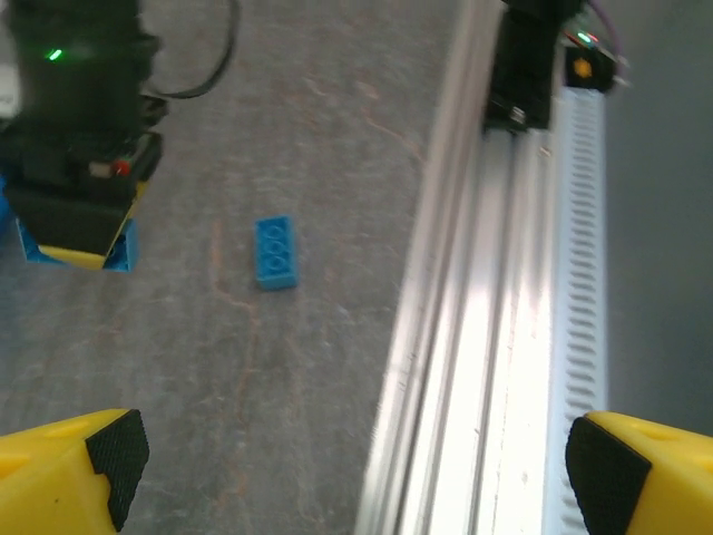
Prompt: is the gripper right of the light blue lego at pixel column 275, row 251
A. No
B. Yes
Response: B

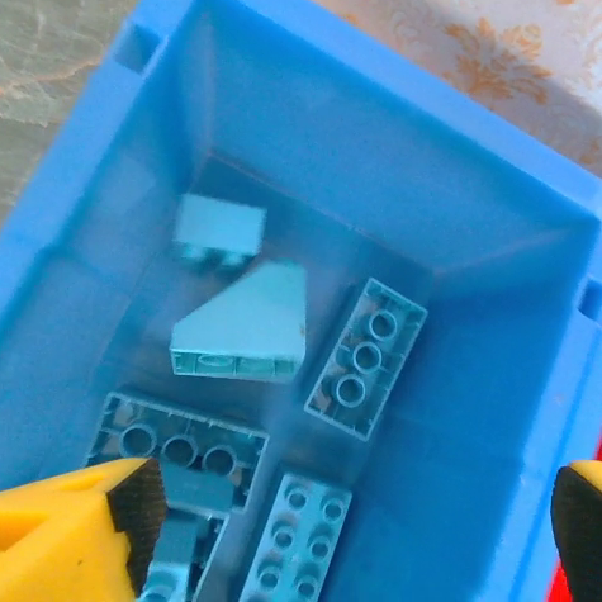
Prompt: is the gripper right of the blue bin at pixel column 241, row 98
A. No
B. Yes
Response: B

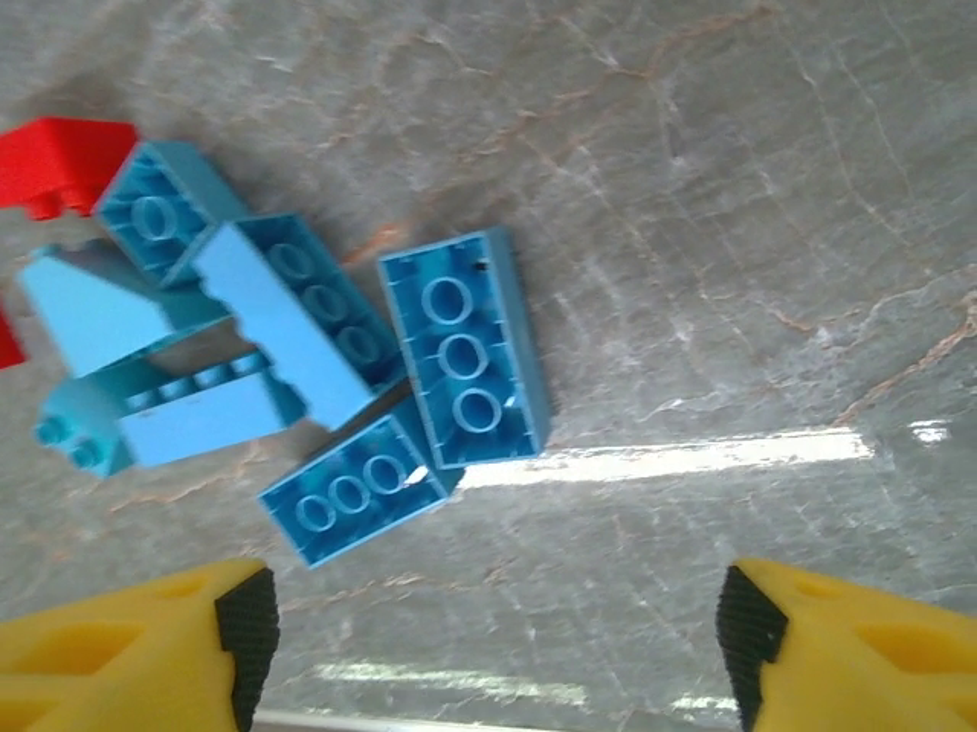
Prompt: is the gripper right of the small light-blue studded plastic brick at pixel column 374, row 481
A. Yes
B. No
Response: A

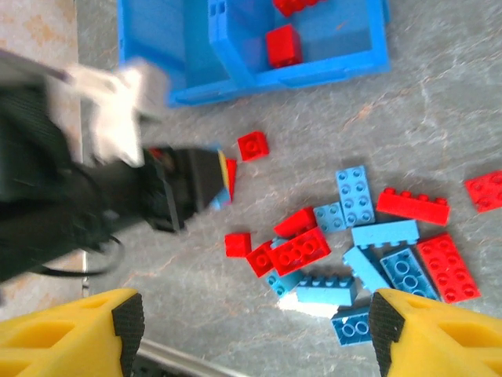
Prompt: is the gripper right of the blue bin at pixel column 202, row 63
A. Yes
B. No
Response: A

